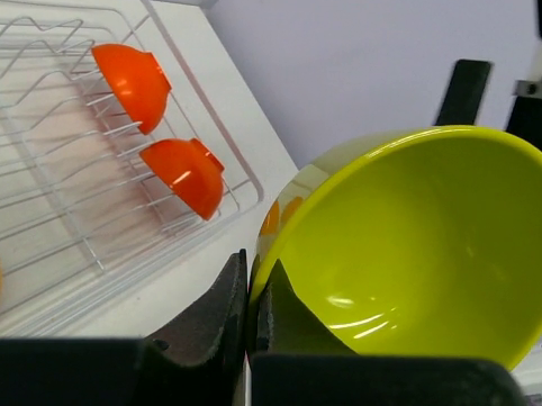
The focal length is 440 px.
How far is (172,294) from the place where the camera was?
0.522m

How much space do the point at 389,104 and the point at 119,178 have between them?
19.78 inches

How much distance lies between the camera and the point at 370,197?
0.563 ft

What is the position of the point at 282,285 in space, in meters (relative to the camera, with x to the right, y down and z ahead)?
(0.003, 0.021, 0.112)

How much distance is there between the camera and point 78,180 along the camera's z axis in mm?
496

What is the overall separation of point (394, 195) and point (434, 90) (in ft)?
2.170

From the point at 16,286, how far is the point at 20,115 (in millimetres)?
191

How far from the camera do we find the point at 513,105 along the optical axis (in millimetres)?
258

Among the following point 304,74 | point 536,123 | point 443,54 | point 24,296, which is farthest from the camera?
point 304,74

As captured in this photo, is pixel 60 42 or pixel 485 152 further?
pixel 60 42

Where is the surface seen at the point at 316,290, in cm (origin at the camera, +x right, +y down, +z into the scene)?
(1.9, 3.6, 17.9)

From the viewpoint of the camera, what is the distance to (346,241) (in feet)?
0.583

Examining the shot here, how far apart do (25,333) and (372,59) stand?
0.681m

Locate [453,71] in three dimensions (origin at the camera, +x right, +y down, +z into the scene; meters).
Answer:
(0.110, -0.079, 0.264)

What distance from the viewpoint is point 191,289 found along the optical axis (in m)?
0.547

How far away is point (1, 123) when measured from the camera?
457 millimetres

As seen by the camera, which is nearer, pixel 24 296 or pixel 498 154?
pixel 498 154

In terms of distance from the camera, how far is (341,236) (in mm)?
176

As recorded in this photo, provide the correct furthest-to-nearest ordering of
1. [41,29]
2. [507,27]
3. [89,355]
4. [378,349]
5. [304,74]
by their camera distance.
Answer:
[304,74], [507,27], [41,29], [378,349], [89,355]

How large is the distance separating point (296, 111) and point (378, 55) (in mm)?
192

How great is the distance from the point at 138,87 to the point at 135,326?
0.851 ft

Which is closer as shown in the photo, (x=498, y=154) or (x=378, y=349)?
(x=498, y=154)

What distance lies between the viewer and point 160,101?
516 mm
